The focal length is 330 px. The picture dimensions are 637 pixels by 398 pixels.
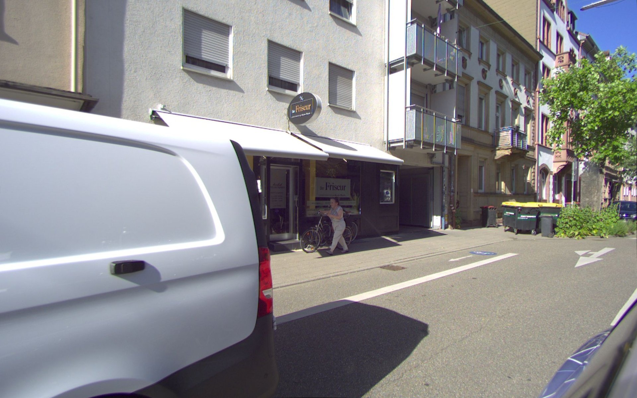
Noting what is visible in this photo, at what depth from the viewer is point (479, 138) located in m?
17.1

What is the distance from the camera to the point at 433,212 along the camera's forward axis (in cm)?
1509

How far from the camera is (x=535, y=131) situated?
74.3 ft

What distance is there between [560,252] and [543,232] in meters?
5.57

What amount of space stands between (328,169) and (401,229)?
4.17 m

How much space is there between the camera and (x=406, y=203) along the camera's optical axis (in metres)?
16.3

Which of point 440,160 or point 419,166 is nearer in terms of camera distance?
point 440,160

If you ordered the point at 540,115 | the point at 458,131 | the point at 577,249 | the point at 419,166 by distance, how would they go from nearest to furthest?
the point at 577,249
the point at 458,131
the point at 419,166
the point at 540,115

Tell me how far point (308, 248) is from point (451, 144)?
7412 mm

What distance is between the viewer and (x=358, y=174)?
11.4 metres

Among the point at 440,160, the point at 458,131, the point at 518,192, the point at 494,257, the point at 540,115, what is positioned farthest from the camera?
the point at 540,115

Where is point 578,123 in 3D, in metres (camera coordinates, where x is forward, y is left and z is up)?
(16.97, -13.60, 3.54)

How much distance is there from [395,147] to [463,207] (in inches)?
277

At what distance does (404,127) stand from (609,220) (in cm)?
1061

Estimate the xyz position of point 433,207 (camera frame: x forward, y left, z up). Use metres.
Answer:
(15.05, -5.43, -0.55)

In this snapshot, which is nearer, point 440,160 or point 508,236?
point 508,236

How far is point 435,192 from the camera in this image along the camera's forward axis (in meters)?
15.1

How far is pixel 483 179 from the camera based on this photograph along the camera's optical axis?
59.5 feet

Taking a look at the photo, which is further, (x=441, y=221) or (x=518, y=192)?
(x=518, y=192)

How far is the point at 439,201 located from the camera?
1494 cm

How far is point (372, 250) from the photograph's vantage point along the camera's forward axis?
30.2ft

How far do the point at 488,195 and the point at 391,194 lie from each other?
8.27 meters

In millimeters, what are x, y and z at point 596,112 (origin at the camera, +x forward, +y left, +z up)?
(14009, -11983, 3389)
